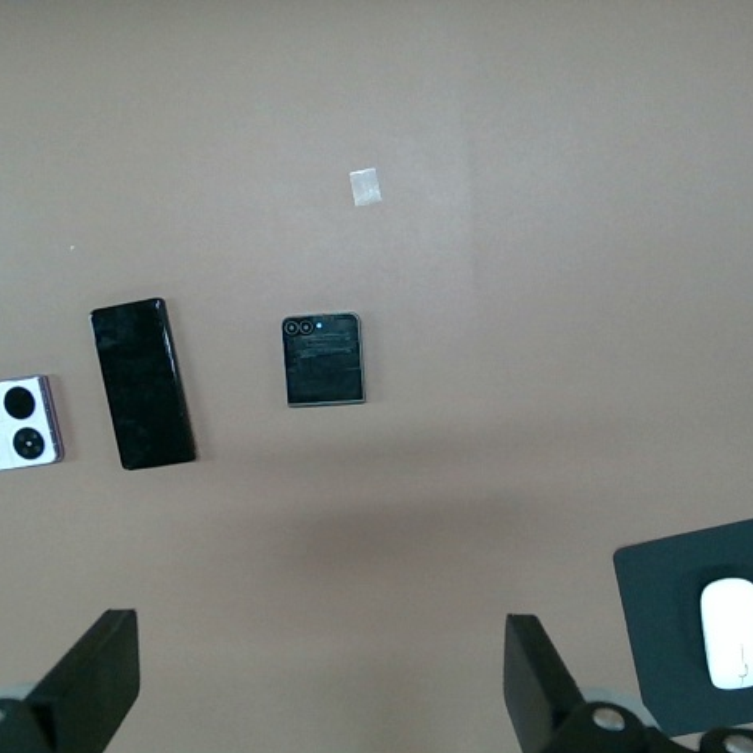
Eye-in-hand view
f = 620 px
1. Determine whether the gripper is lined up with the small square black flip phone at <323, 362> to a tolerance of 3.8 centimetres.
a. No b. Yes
a. No
